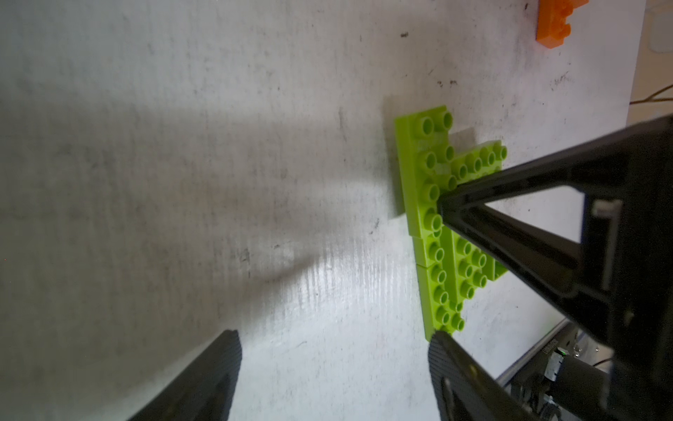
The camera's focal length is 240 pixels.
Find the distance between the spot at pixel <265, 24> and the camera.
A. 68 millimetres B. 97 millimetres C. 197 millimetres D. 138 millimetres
B
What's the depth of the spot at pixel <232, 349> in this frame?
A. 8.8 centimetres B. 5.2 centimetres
A
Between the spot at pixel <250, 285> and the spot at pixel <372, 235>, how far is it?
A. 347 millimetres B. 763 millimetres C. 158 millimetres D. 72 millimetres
D
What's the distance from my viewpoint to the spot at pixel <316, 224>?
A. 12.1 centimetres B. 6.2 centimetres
A
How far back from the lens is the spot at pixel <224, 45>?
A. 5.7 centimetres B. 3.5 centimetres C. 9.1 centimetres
C
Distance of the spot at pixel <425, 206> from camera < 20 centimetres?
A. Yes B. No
A
